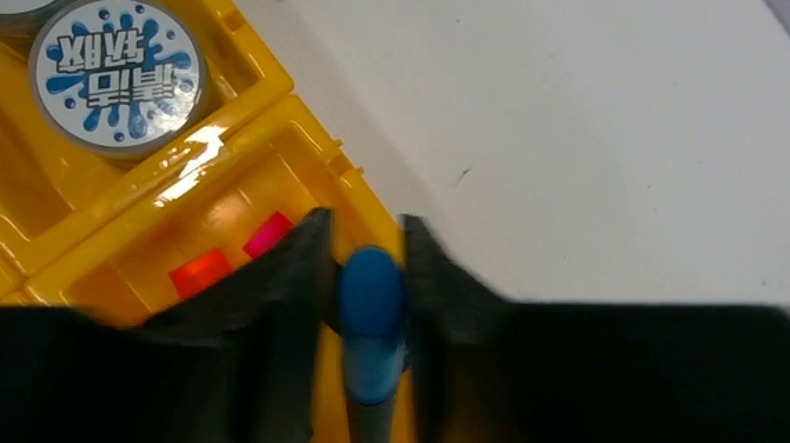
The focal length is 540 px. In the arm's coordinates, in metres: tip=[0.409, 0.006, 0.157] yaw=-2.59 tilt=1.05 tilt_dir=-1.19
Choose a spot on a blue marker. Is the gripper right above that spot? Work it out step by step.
Blue marker: at (372, 280)
Spot straight below the gripper: (294, 234)
Gap right in the picture ~ -0.005 m (as if seen from straight overhead; perspective puts the point's pixel right of the landing spot)
Gap up in the picture ~ -0.013 m
Picture right, in the arm's axes = (cos(yaw), sin(yaw)) = (cos(-2.59), sin(-2.59)) = (-0.852, -0.524)
Picture up, in the arm's axes = (-sin(yaw), cos(yaw)) = (0.524, -0.852)
Move = gap right * picture right + gap up * picture up = -0.005 * (-0.852, -0.524) + (-0.013) * (0.524, -0.852) = (-0.003, 0.014) m
New position = tip + move = (0.409, 0.006) + (-0.003, 0.014) = (0.406, 0.020) m
Distance to move = sqrt((-0.003)**2 + 0.014**2) = 0.014 m
Lined up (within 0.02 m)? 0.014 < 0.02, so yes
